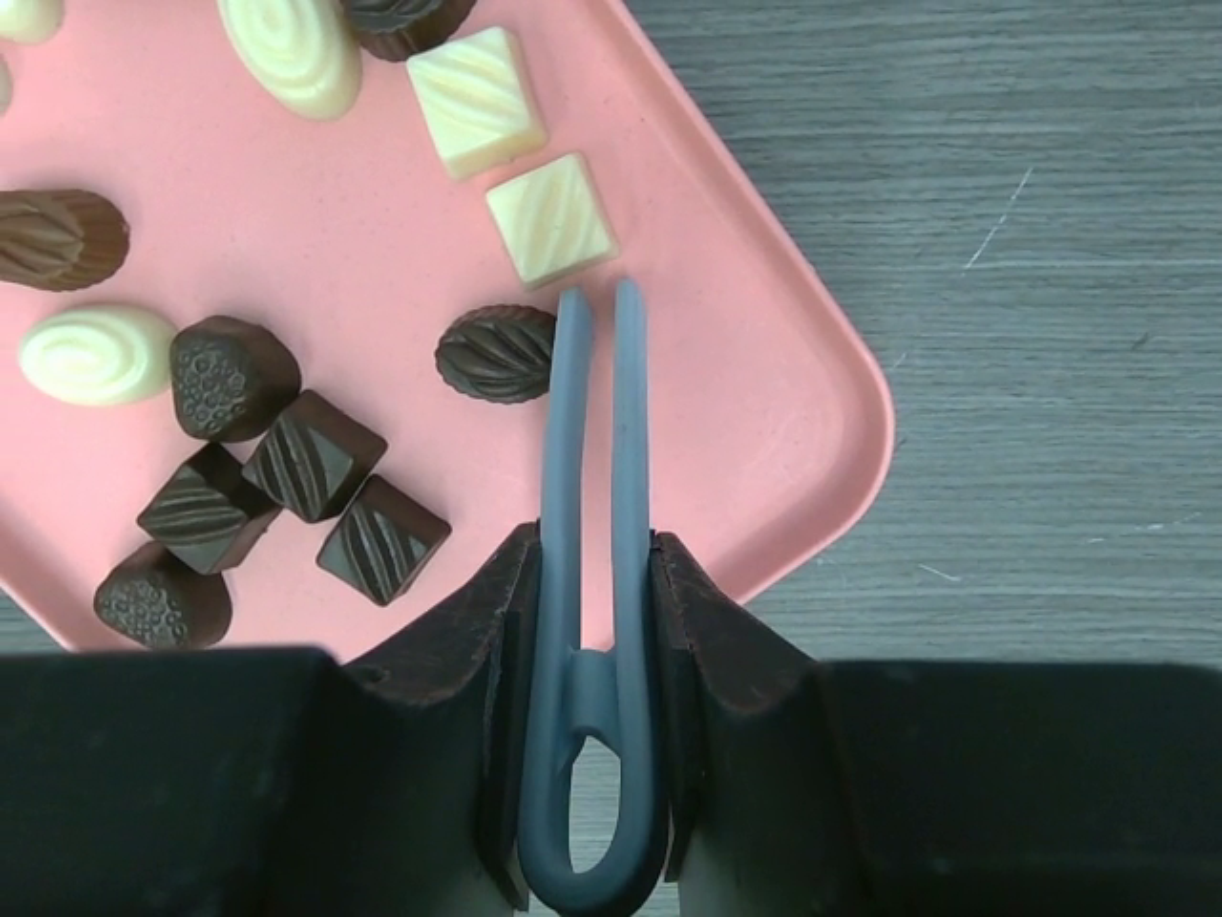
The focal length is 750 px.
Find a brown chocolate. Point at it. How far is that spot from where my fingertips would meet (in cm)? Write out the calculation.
Where the fingertips would meet: pixel (599, 548), depth: about 14.9 cm
Brown chocolate: pixel (65, 243), depth: about 17.6 cm
Ahead = object depth - fingertip depth = 17.6 - 14.9 = 2.7 cm
Right of the fingertips: about -12.8 cm
Down from the fingertips: about -6.9 cm
Distance = sqrt(ahead^2 + right^2 + down^2) = sqrt(2.7^2 + (-12.8)^2 + (-6.9)^2) = 14.8 cm
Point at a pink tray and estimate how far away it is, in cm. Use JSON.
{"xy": [333, 234], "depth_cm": 18.8}
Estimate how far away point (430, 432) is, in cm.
20.0
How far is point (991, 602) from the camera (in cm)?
20.9
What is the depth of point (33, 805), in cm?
3.0
